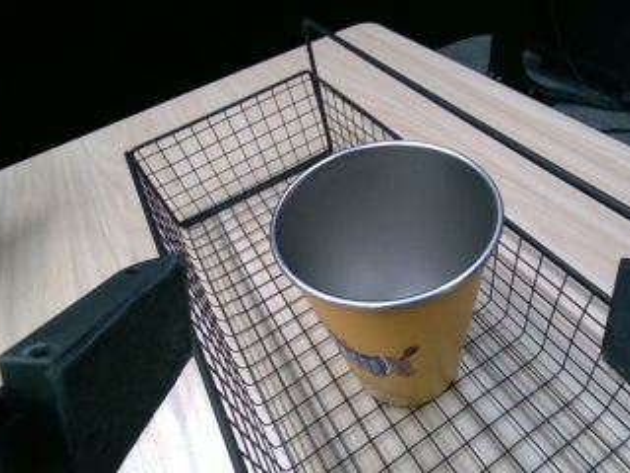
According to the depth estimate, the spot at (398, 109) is 403 mm from the camera.
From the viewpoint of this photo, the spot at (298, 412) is 229 mm away.
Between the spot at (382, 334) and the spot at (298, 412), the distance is 107 mm.
